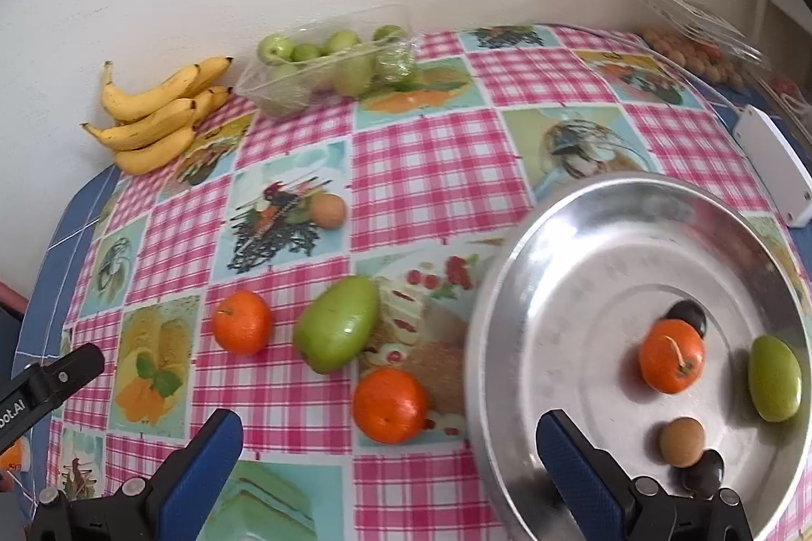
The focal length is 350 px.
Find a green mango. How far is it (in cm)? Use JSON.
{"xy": [339, 323], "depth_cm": 17.4}
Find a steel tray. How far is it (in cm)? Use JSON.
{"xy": [508, 354], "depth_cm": 16.4}
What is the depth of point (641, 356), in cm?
14.1
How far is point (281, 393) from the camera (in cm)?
20.2
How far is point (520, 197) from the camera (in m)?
0.21
